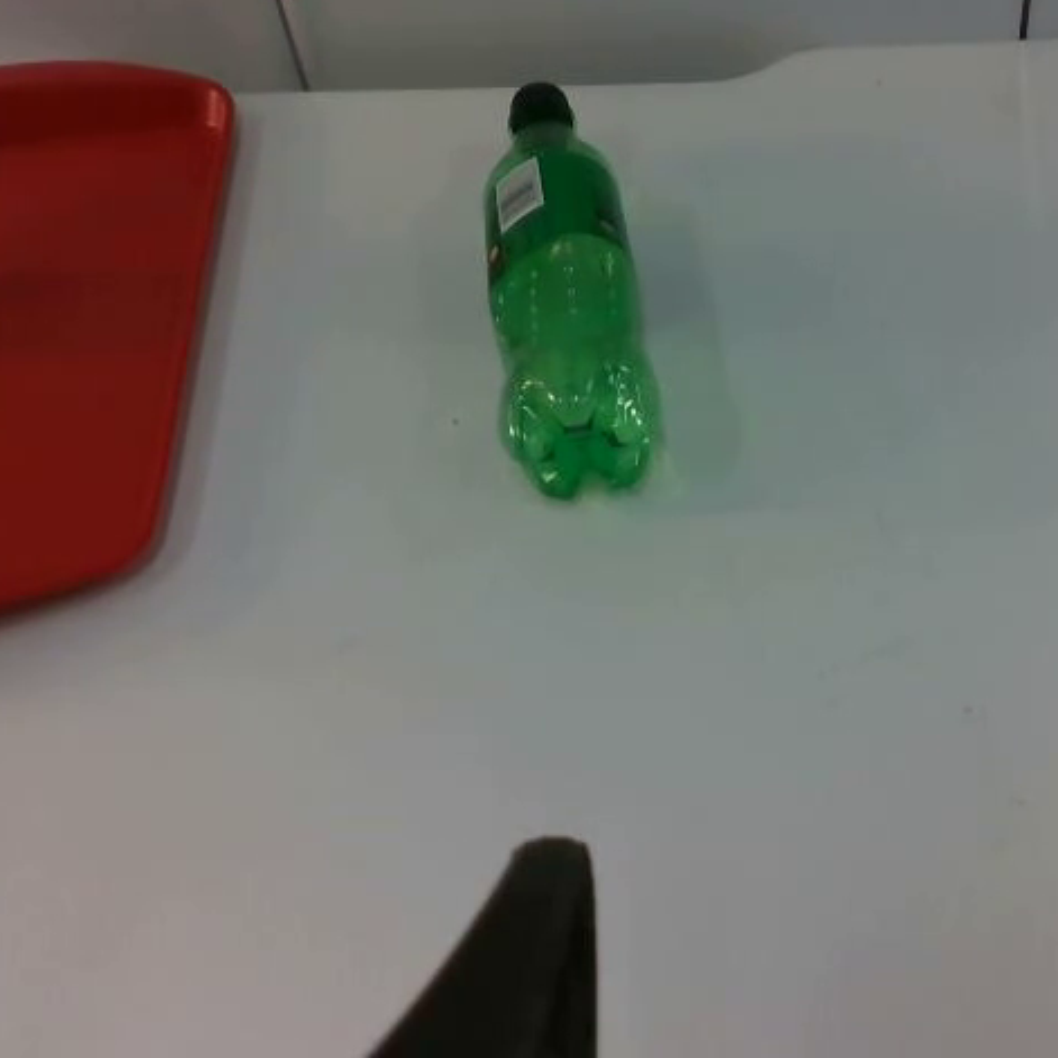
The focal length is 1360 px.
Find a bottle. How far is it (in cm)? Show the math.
Pixel: (580, 394)
Endpoints: (491, 297), (634, 281)
Span in pixels = √((634 - 491)² + (297 - 281)²) = 144 px
Real span ≈ 5.9 cm
Distance = focal length · real span / span in pixels = 1360 · 5.9 / 144 = 55.7 cm
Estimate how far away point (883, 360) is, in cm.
57.5
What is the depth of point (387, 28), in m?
0.760
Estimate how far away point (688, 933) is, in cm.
41.5
